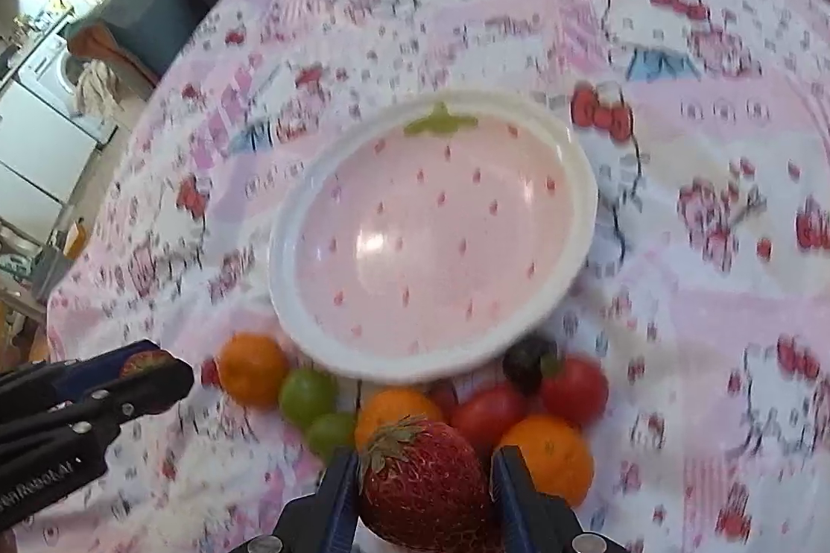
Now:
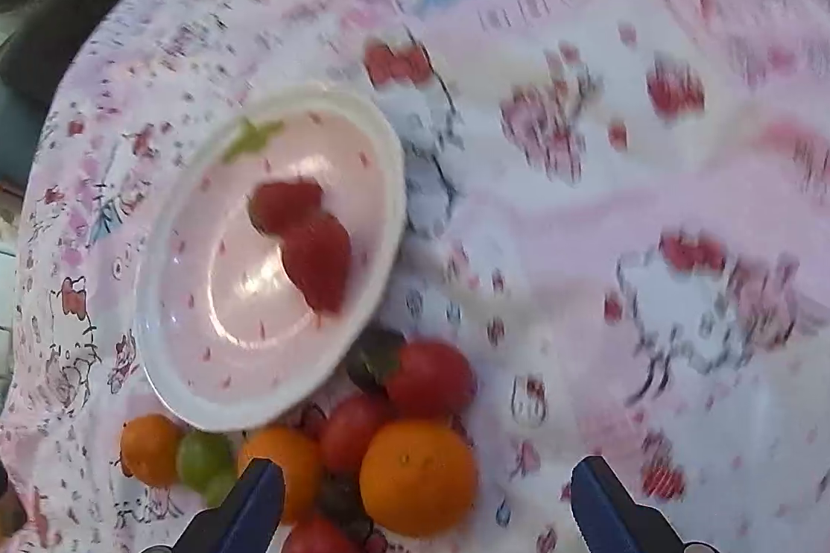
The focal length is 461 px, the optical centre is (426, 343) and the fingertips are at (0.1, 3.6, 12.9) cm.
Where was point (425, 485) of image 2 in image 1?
[561, 473]
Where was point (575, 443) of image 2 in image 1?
[677, 476]
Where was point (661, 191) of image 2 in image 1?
[785, 305]
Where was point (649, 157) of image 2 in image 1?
[783, 275]
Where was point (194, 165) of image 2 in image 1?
[374, 123]
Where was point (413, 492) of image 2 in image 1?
[550, 476]
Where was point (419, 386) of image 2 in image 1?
[572, 393]
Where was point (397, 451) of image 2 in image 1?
[543, 439]
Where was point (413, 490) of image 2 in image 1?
[551, 475]
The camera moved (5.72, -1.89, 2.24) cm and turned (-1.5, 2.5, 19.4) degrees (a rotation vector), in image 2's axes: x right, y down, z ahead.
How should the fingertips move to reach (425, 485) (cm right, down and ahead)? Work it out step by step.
Same point in image 1: (561, 473)
Lens distortion: too large to triangulate
Depth: about 14.7 cm
Right of the camera: about 0.0 cm
Down from the camera: about 4.7 cm
Offset = (right, down, depth) - fingertips = (0.0, 4.7, 14.7) - (0.1, 3.6, 12.9) = (-0.1, 1.1, 1.8) cm
Between the fingers? maybe
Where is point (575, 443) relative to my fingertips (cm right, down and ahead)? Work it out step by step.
Same point in image 1: (677, 476)
Lens distortion: too large to triangulate
Depth: about 14.6 cm
Right of the camera: about 5.0 cm
Down from the camera: about 3.3 cm
Offset = (right, down, depth) - fingertips = (5.0, 3.3, 14.6) - (0.1, 3.6, 12.9) = (4.9, -0.3, 1.7) cm
Between the fingers? no
